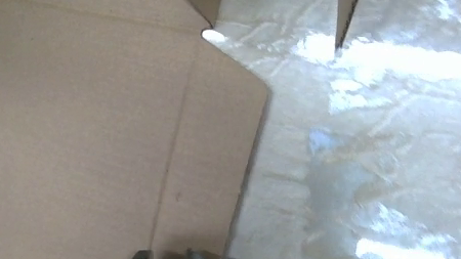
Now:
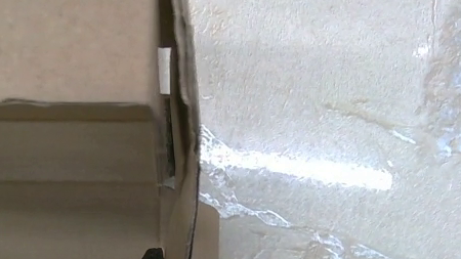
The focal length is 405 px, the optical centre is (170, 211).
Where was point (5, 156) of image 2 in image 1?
out of view
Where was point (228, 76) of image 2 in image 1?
out of view
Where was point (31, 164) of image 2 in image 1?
out of view
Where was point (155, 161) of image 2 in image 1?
out of view
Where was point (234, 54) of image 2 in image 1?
out of view
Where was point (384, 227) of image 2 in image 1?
out of view
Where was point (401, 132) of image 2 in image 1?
out of view
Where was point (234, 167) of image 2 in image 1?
out of view
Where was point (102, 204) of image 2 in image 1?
out of view
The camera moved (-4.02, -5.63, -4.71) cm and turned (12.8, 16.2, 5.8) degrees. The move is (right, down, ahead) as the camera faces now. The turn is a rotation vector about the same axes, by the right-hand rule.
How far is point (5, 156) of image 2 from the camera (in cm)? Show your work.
Match in image 1: out of view, so can't triangulate
Depth ≈ 18.9 cm
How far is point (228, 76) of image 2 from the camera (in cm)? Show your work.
Match in image 1: out of view, so can't triangulate
Depth ≈ 19.0 cm
